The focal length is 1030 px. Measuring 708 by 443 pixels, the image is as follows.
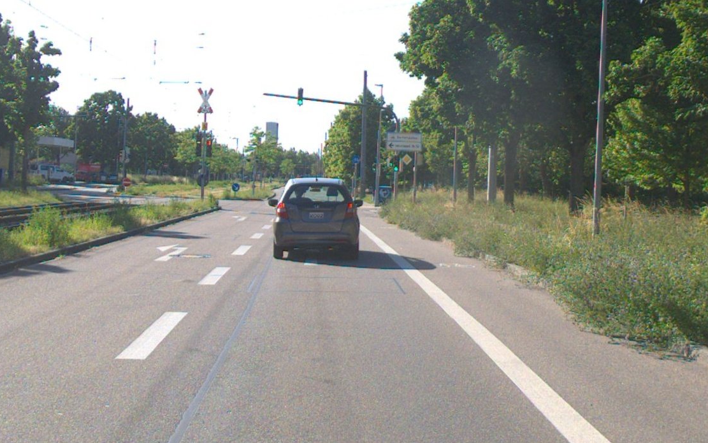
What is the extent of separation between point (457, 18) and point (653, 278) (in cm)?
2693

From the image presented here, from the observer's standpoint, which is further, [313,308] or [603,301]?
[313,308]

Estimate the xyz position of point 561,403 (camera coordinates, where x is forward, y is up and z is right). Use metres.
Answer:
(7.18, -1.19, 1.43)

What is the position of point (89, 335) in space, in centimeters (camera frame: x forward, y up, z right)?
(972, -103, -249)

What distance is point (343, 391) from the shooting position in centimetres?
751

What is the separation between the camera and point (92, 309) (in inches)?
460

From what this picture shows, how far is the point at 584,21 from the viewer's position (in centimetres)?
3082

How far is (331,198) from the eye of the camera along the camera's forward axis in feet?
62.3

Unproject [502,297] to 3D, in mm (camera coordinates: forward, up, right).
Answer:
(13704, -951, 1969)

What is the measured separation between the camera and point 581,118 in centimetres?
3351

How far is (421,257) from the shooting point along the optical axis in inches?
822

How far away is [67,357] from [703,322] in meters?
5.81

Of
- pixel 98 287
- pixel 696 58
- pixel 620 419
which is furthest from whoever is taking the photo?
pixel 696 58

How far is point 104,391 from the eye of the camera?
24.1 ft

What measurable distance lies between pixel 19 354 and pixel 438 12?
96.9 ft

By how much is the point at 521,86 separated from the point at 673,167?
26673mm

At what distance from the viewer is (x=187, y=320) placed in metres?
10.9

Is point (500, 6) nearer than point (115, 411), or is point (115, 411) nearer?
point (115, 411)

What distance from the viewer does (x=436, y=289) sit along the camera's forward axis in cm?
1447

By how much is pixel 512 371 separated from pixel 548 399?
3.13ft

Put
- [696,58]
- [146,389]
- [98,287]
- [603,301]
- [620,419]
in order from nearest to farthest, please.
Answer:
[620,419] → [146,389] → [603,301] → [98,287] → [696,58]

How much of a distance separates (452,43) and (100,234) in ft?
53.0

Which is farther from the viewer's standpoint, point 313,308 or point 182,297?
point 182,297
